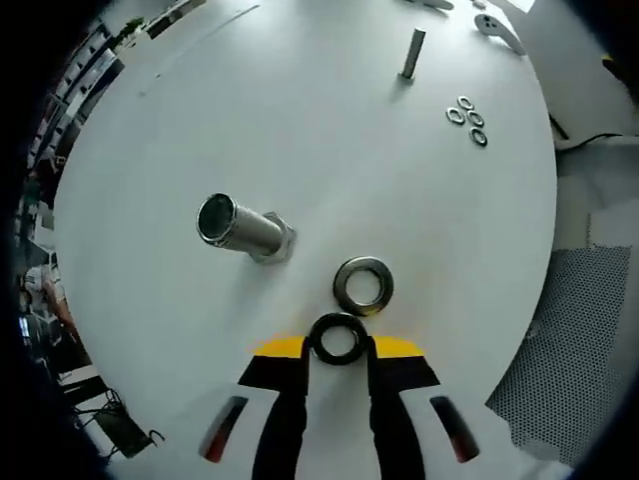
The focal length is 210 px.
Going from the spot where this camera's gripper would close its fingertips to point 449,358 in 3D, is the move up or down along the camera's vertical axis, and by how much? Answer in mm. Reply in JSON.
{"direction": "down", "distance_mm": 32}

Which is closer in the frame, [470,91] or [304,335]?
[304,335]

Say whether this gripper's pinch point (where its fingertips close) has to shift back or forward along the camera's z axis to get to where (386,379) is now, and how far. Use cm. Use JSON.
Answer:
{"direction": "back", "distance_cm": 5.8}

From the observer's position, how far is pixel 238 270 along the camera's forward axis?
0.424 feet

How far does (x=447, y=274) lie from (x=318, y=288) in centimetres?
8.6

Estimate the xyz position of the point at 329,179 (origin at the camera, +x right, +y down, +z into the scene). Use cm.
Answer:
(-0.4, -4.2, 13.5)

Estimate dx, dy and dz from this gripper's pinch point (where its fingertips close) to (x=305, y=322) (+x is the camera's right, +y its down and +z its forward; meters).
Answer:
(-0.017, -0.001, 0.001)

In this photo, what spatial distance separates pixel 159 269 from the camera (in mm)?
130

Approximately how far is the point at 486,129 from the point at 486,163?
43 millimetres

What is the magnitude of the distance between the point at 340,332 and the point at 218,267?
0.093 m

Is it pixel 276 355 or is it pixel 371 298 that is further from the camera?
pixel 371 298

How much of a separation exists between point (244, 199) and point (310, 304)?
0.083 metres

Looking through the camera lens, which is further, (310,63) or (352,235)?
(310,63)

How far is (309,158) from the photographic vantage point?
0.137 metres

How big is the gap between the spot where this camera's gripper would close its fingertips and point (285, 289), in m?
0.037

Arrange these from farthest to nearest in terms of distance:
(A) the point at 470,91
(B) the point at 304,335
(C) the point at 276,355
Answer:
(A) the point at 470,91 → (B) the point at 304,335 → (C) the point at 276,355

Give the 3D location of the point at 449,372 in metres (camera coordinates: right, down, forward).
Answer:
(0.084, 0.095, 0.118)

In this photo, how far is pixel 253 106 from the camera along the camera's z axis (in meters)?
0.145

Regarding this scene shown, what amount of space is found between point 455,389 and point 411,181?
0.162m

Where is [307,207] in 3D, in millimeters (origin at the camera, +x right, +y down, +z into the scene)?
(-19, -23, 133)

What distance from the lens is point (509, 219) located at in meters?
0.130

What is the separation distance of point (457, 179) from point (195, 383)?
26.7 centimetres

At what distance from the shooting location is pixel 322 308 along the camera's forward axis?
12.6 cm

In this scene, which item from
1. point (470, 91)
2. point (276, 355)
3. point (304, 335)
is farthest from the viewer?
point (470, 91)

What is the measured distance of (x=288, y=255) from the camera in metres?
0.130

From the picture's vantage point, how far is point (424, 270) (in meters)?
0.127

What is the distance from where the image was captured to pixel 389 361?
7.6cm
